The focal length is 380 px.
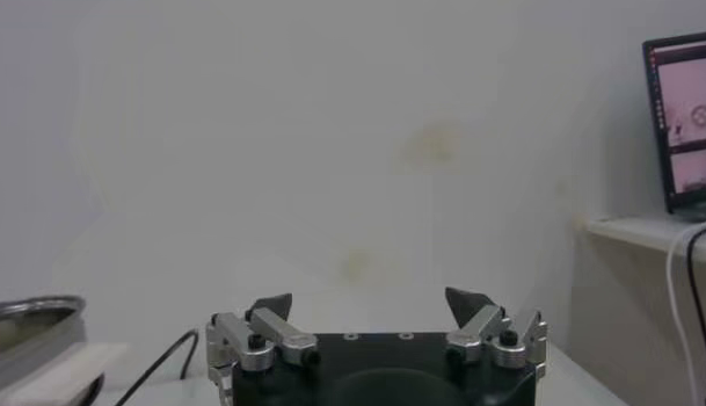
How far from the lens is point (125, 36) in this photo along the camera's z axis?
23.12 inches

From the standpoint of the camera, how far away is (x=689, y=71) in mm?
553

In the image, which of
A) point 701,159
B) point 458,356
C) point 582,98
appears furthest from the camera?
point 582,98

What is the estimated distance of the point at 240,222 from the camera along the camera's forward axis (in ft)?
2.046

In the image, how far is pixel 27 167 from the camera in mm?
600

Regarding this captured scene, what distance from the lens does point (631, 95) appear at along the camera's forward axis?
0.645m

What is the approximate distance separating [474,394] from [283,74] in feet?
1.861

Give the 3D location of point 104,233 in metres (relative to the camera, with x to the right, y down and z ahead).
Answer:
(-0.406, 0.050, 0.618)

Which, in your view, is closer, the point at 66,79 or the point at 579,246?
the point at 66,79

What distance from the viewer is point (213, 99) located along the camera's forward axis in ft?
1.981

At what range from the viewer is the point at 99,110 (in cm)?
59.6

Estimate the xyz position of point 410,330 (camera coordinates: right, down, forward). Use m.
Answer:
(0.100, 0.218, 0.653)

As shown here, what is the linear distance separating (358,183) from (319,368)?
494 mm

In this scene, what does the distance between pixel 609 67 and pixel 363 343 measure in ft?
2.295

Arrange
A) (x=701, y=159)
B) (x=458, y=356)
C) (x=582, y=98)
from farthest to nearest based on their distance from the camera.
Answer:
(x=582, y=98), (x=701, y=159), (x=458, y=356)

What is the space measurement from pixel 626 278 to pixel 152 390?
0.833m

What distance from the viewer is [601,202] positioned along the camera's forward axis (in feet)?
2.158

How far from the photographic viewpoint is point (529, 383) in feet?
0.456

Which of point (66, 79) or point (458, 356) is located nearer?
point (458, 356)

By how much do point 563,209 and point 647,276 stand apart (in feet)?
0.655

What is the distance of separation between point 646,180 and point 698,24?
0.267 metres

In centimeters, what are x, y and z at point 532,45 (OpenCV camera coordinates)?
(29.4, -25.6, 62.5)
